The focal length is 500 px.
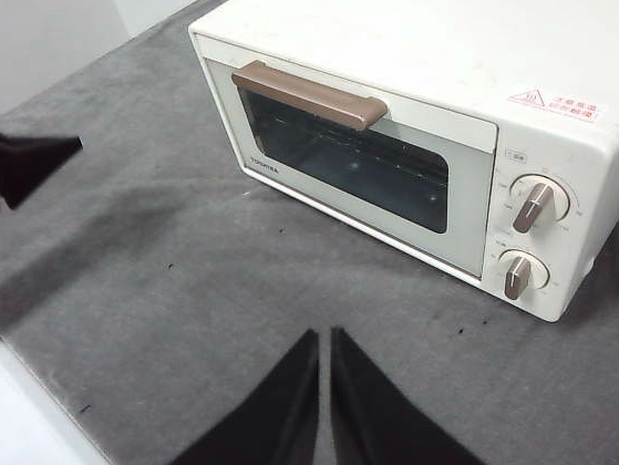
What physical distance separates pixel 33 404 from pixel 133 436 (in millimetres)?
107

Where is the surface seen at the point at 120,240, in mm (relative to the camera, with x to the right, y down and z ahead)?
(-215, 9, 575)

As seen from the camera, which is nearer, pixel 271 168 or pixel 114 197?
pixel 271 168

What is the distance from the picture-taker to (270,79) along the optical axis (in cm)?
39.3

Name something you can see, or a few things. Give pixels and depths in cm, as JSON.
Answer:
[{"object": "oven", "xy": [424, 127], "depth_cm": 33.8}]

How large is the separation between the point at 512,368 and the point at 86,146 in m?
0.613

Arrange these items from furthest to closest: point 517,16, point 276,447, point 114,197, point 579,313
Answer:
point 114,197 → point 579,313 → point 517,16 → point 276,447

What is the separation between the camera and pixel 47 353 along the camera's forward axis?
0.489m

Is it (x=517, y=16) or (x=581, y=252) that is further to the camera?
(x=517, y=16)

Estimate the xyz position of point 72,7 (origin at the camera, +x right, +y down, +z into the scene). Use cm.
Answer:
(-64.5, -61.5, 137.4)

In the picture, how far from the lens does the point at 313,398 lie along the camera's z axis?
106 millimetres

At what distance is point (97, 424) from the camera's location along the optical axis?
432 millimetres

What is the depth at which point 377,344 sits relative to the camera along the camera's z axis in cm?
43.3

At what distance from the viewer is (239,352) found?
45.3cm

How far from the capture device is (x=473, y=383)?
1.298 feet

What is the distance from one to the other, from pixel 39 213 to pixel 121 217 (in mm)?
116

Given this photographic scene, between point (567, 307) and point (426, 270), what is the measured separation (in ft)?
0.400

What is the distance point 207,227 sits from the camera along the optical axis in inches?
22.21
